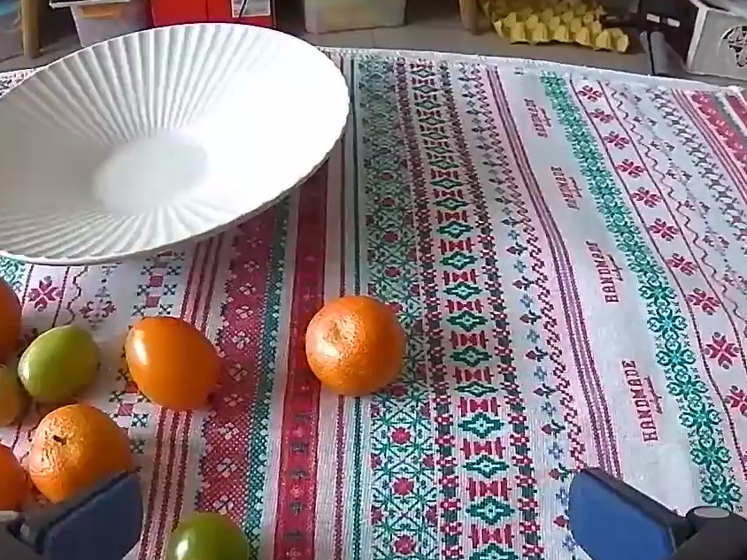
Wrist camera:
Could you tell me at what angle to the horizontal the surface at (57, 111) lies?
27°
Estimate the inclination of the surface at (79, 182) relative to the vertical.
71°
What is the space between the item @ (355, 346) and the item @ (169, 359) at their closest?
33 millimetres
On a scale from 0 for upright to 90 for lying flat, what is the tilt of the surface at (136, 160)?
87°
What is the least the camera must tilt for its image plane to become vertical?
47°
